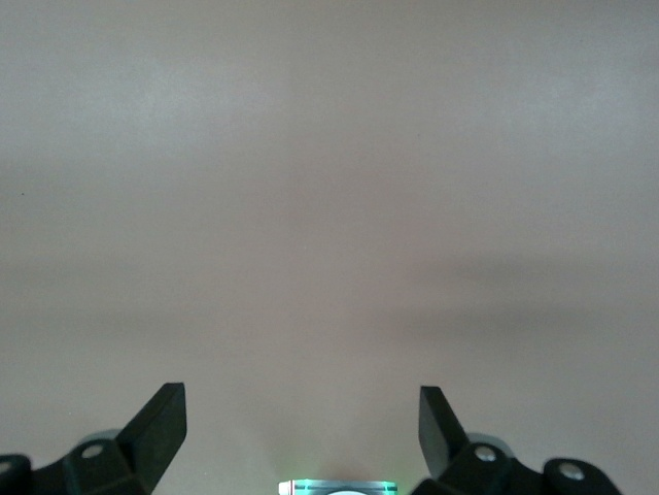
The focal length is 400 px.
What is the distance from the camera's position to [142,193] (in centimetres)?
56.4

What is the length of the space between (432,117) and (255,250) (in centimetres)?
30.8

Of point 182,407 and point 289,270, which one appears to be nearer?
point 182,407

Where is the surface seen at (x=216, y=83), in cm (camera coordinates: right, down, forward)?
(-15.5, -22.3, 53.3)

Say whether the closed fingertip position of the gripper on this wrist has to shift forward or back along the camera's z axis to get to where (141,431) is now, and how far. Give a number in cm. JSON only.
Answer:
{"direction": "back", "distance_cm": 4.7}

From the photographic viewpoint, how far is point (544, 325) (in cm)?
59.2

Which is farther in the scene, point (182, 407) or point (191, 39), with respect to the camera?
point (191, 39)

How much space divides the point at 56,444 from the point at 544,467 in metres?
0.789

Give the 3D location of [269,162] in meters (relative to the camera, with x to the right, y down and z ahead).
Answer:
(-0.087, -0.120, 0.553)

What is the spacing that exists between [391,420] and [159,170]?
0.514 metres

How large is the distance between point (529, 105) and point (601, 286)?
28.3 centimetres

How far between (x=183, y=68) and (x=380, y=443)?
62.9 centimetres

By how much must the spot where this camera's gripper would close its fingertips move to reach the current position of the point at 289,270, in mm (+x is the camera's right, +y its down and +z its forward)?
(-51, -28, 420)

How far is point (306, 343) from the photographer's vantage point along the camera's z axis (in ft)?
1.988

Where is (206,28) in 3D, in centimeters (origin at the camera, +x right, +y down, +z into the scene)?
(-16.5, -29.0, 52.0)

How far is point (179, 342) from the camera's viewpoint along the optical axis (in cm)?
60.9

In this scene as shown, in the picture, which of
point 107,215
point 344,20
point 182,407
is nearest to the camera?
point 182,407

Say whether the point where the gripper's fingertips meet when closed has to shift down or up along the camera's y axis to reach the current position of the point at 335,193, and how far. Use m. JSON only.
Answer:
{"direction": "up", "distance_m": 0.138}

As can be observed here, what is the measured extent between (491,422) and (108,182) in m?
0.679

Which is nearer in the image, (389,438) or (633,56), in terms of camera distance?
(633,56)

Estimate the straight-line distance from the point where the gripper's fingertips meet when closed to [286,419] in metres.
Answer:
0.516

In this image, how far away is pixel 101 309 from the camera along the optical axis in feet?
1.969

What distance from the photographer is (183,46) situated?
0.525m

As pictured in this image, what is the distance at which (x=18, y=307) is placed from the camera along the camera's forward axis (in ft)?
1.971

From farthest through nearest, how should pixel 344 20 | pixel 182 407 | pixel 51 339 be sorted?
pixel 51 339 → pixel 344 20 → pixel 182 407

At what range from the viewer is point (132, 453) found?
114 millimetres

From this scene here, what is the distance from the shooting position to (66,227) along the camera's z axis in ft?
1.888
